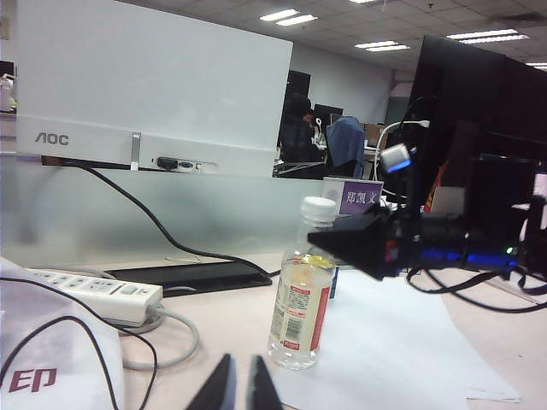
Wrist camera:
Question: Left or right: which way must the jaws travel to line up with the bottle at (301, 299)?
Answer: right

Question: What's the distance to the bottle at (301, 299) from the camera position in centimetres?
Answer: 43.3

